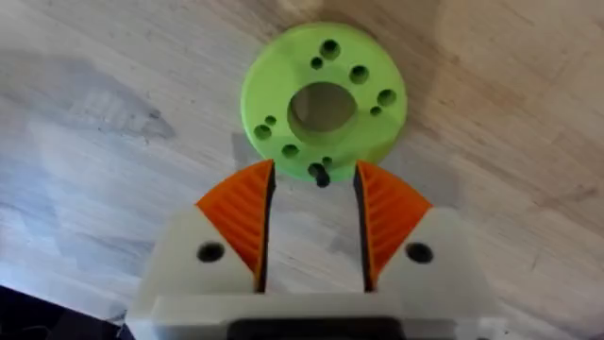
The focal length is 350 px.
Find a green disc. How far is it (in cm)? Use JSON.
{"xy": [324, 52], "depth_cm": 17.2}
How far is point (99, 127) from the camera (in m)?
0.222
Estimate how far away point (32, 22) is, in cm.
19.0
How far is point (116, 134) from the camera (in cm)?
22.4
